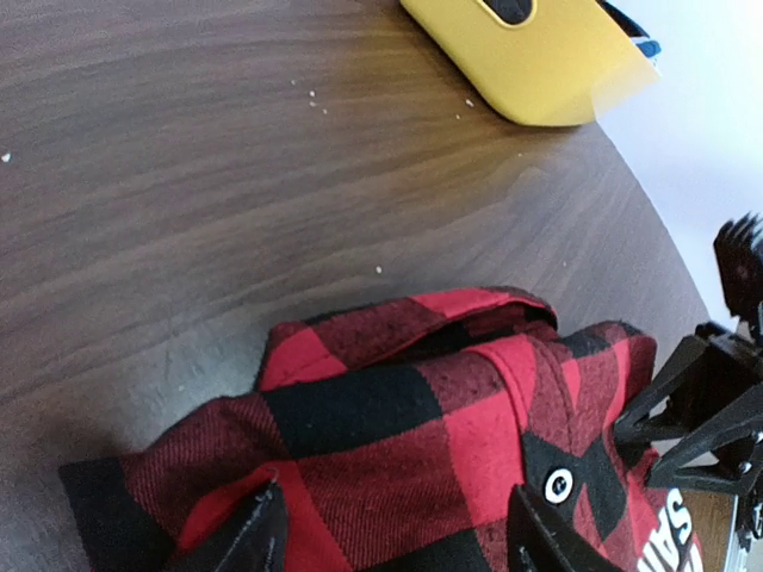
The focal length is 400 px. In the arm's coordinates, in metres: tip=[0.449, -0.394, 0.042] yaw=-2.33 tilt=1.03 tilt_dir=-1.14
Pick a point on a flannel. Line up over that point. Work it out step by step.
Flannel: at (396, 416)
Where the gripper would land: (395, 505)
Gap right in the picture ≈ -0.006 m
Gap up in the picture ≈ 0.022 m
Picture right, in the arm's axes = (cos(yaw), sin(yaw)) = (cos(-2.33), sin(-2.33)) = (-0.688, -0.725)
Picture up, in the arm's axes = (-sin(yaw), cos(yaw)) = (0.725, -0.688)
Move = gap right × picture right + gap up × picture up = -0.006 × (-0.688, -0.725) + 0.022 × (0.725, -0.688) = (0.020, -0.011) m
Goal = tip + move = (0.449, -0.394) + (0.020, -0.011) = (0.469, -0.405) m
Distance to move = √(0.020² + (-0.011)²) = 0.023 m
Already lined up (within 0.02 m)? 0.023 ≥ 0.02, so no
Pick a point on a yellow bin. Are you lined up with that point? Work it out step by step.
Yellow bin: at (554, 70)
Where the gripper would land: (395, 505)
Gap right in the picture ≈ 0.101 m
Gap up in the picture ≈ 0.244 m
Picture right, in the arm's axes = (cos(yaw), sin(yaw)) = (cos(-2.33), sin(-2.33)) = (-0.688, -0.725)
Picture up, in the arm's axes = (-sin(yaw), cos(yaw)) = (0.725, -0.688)
Move = gap right × picture right + gap up × picture up = 0.101 × (-0.688, -0.725) + 0.244 × (0.725, -0.688) = (0.107, -0.241) m
Goal = tip + move = (0.449, -0.394) + (0.107, -0.241) = (0.556, -0.635) m
Distance to move = √(0.107² + (-0.241)²) = 0.264 m
Lined up (within 0.02 m)? 0.264 ≥ 0.02, so no
